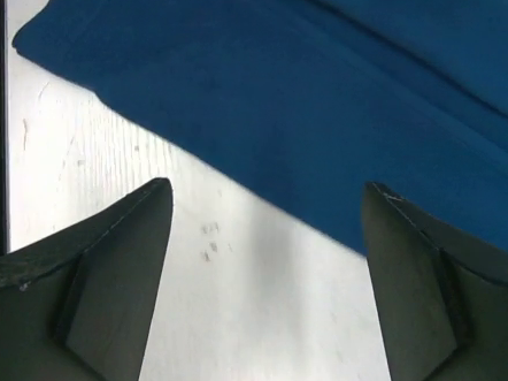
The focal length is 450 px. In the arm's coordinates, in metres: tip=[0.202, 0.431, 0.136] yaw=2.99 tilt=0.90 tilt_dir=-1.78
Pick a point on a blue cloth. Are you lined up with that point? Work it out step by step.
Blue cloth: at (301, 21)
Where the gripper would land if it went straight down: (253, 179)
Gap right in the picture: about 0.027 m
Gap up in the picture: about 0.093 m
Picture right, in the arm's axes = (cos(yaw), sin(yaw)) = (cos(2.99), sin(2.99)) = (-0.989, 0.151)
Picture up, in the arm's axes = (-sin(yaw), cos(yaw)) = (-0.151, -0.989)
Move = gap right * picture right + gap up * picture up = 0.027 * (-0.989, 0.151) + 0.093 * (-0.151, -0.989) = (-0.041, -0.088) m
Target = tip + move = (0.202, 0.431) + (-0.041, -0.088) = (0.161, 0.343) m
Length of the move = sqrt((-0.041)^2 + (-0.088)^2) = 0.097 m
Lined up (within 0.02 m)? 0.097 >= 0.02, so no
